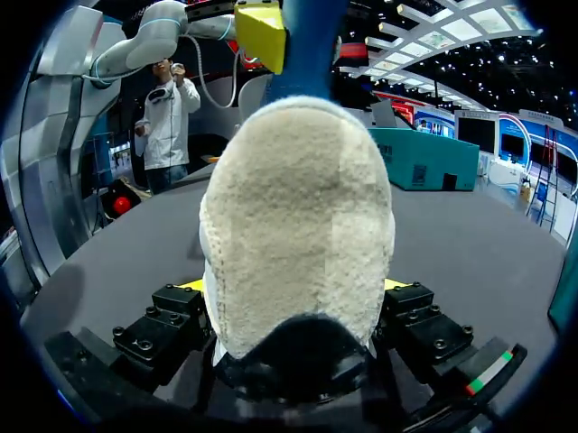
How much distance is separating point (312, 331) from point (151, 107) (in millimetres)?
1585

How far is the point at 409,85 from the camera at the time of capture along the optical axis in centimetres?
431.1

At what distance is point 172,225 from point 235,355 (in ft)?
0.84

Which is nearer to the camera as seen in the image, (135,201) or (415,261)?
(415,261)

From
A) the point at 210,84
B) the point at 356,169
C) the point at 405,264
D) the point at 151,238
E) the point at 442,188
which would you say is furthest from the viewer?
the point at 210,84

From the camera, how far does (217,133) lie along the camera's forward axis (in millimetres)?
2335

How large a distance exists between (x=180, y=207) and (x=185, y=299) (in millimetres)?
302

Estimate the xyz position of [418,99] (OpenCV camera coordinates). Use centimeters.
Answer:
(404.3, -348.2, 445.5)

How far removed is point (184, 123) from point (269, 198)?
153.8 centimetres

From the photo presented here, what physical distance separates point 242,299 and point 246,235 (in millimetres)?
20

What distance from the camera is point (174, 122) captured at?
1.10 meters

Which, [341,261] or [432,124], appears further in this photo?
[432,124]

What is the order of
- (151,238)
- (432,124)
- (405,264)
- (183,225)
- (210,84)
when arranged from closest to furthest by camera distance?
(405,264)
(151,238)
(183,225)
(210,84)
(432,124)

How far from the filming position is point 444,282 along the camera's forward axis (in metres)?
0.13

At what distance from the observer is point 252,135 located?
0.05 m

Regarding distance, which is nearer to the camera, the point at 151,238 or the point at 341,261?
the point at 341,261

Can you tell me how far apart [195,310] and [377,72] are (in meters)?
6.44

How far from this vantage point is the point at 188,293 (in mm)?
71

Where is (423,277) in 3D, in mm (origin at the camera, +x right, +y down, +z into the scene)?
(121, 65, 139)

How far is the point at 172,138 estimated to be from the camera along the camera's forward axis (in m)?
1.12

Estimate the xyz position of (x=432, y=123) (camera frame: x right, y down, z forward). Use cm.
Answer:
(452.5, -275.4, 456.5)

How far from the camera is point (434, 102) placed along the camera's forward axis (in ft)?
14.26

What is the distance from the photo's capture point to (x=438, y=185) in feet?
1.23
